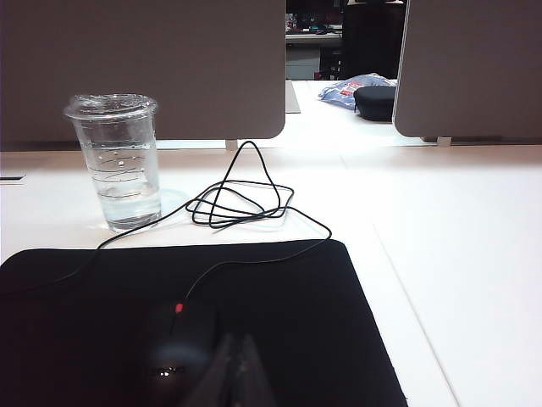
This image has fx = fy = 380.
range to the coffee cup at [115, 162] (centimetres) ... 41.8
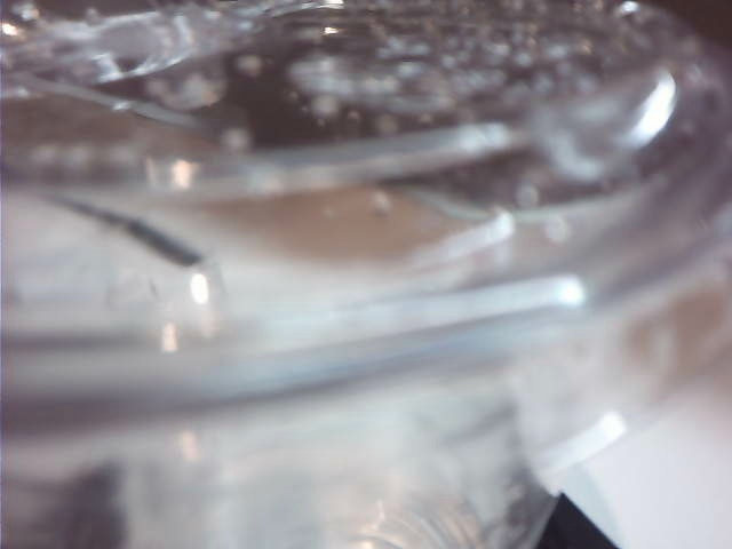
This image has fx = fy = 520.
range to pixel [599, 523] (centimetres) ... 16.3
